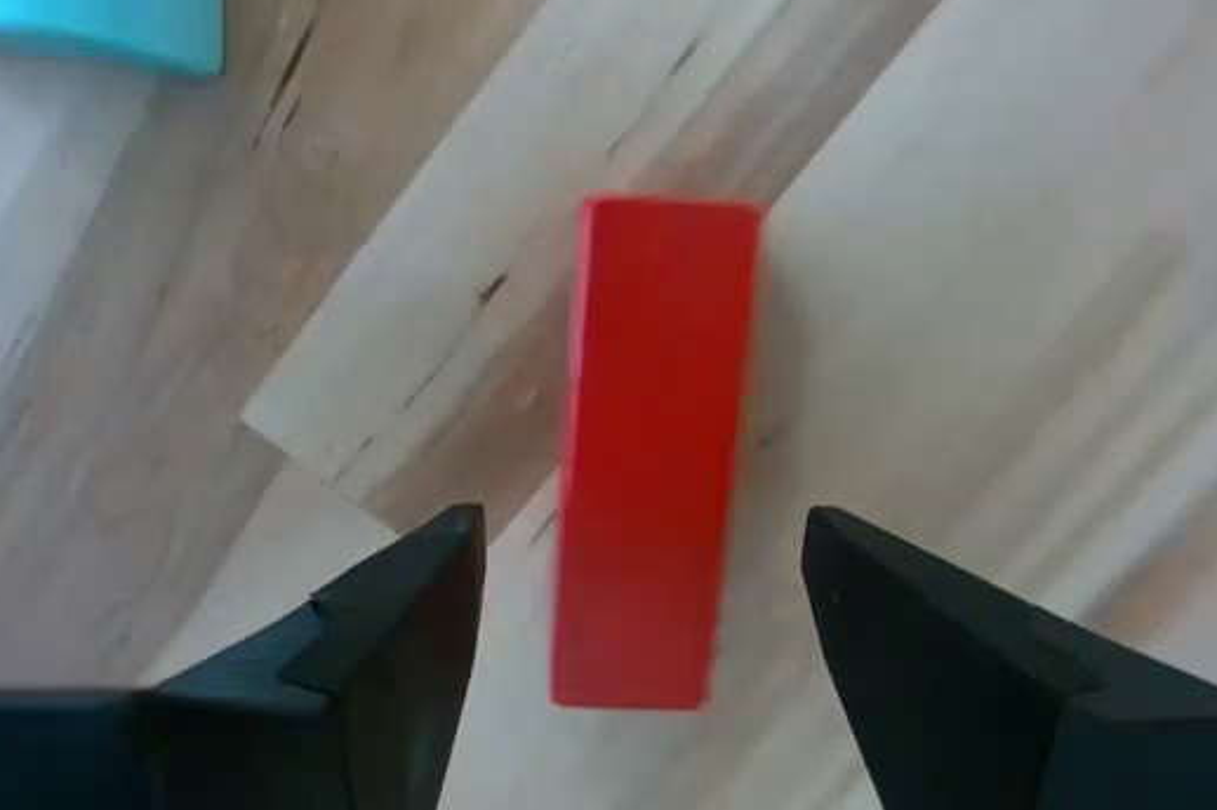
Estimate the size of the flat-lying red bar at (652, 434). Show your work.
Physical span ≈ 7.3 cm
Endpoints: (630, 707), (673, 197)
Apparent span = √((673 − 630)² + (707 − 197)²) = 512 px
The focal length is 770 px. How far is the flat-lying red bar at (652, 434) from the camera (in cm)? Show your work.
Distance from the camera = focal length × physical span / apparent span = 770 × 7.3 / 512 = 11.0 cm
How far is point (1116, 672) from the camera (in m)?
0.064
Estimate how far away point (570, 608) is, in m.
0.110
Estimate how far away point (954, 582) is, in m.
0.082
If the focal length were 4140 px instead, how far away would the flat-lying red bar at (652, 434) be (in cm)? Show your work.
Distance from the camera = focal length × physical span / apparent span = 4140 × 7.3 / 512 = 59.0 cm
